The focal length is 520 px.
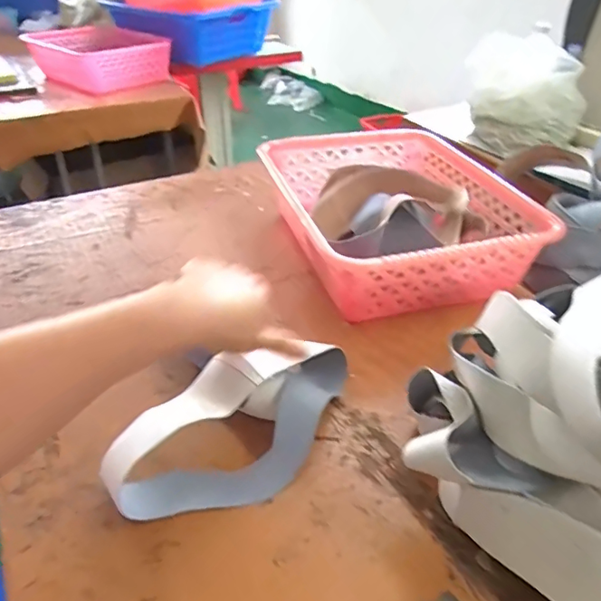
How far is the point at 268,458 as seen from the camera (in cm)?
49.2

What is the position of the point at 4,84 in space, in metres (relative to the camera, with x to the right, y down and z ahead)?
(-0.803, -0.585, 1.408)

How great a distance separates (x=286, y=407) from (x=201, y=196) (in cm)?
57.1

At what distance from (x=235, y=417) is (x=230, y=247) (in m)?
0.382

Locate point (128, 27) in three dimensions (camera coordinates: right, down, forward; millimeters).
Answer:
(-517, -823, 1566)

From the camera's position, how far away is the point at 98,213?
910mm

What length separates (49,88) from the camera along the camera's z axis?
141.8cm

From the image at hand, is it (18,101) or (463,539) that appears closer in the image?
(463,539)

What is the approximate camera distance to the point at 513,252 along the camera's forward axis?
2.142ft

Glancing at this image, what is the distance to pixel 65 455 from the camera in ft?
1.653

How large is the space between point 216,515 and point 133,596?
0.290ft

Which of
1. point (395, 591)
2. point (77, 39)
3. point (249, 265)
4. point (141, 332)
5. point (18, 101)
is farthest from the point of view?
point (77, 39)

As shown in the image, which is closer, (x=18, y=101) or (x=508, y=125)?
(x=508, y=125)

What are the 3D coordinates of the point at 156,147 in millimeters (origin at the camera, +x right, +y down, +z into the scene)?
(-452, -477, 1625)

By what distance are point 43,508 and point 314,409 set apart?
0.849 feet

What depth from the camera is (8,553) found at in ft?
1.405

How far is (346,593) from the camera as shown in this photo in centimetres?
40.7

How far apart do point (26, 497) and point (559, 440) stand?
1.522 ft

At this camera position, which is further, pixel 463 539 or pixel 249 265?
pixel 249 265

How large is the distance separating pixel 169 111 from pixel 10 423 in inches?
51.03

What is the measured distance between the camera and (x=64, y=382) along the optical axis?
0.328 meters

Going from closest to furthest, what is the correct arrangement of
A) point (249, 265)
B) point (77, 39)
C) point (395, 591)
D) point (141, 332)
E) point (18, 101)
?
1. point (141, 332)
2. point (395, 591)
3. point (249, 265)
4. point (18, 101)
5. point (77, 39)

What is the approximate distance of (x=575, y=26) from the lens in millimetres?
1034
